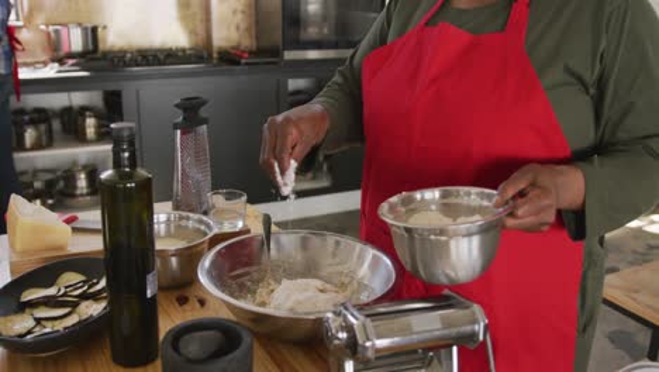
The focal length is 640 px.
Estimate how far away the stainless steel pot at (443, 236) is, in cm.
84.7
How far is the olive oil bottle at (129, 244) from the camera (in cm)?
90.2
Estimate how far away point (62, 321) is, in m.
0.97
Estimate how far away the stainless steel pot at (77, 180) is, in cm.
342.4
